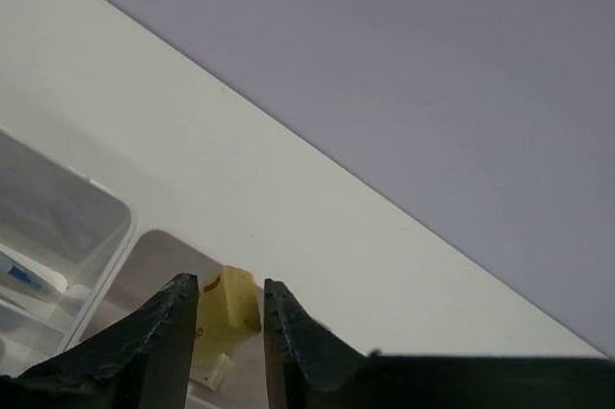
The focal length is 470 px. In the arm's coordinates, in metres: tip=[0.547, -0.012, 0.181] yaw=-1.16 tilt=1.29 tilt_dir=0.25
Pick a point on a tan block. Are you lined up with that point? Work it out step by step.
Tan block: at (237, 303)
Where the gripper would land if lowered straight down: (227, 290)
Gap right in the image ≈ 0.002 m
Gap up in the image ≈ -0.004 m
Image right, in the arm's axes = (cos(yaw), sin(yaw)) = (cos(-1.16), sin(-1.16)) = (0.399, -0.917)
Image up, in the arm's axes = (-sin(yaw), cos(yaw)) = (0.917, 0.399)
Move = gap right × image right + gap up × image up = 0.002 × (0.399, -0.917) + (-0.004) × (0.917, 0.399) = (-0.003, -0.003) m
Goal = tip + move = (0.547, -0.012) + (-0.003, -0.003) = (0.544, -0.015) m
Distance to move = √((-0.003)² + (-0.003)²) = 0.004 m
Lined up (within 0.02 m)? 0.004 < 0.02, so yes
